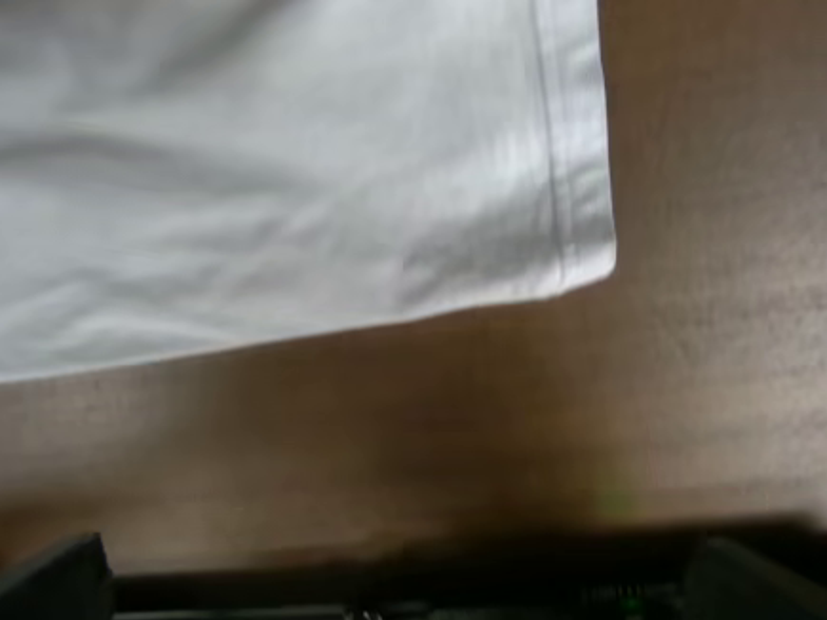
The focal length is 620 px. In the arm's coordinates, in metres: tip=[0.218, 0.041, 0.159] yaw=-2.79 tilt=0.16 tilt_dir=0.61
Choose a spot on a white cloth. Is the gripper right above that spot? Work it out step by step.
White cloth: pixel (118, 181)
Spot straight below the gripper: (468, 235)
Error right in the picture ≈ -0.148 m
Error up in the picture ≈ 0.016 m
Picture right, in the arm's axes = (cos(yaw), sin(yaw)) = (cos(-2.79), sin(-2.79)) = (-0.939, -0.344)
Picture up, in the arm's axes = (-sin(yaw), cos(yaw)) = (0.344, -0.939)
Move = error right * picture right + error up * picture up = -0.148 * (-0.939, -0.344) + 0.016 * (0.344, -0.939) = (0.144, 0.036) m
Target = tip + move = (0.218, 0.041) + (0.144, 0.036) = (0.362, 0.077) m
Length of the move = sqrt(0.144^2 + 0.036^2) = 0.148 m
Lined up (within 0.02 m)? 0.148 >= 0.02, so no
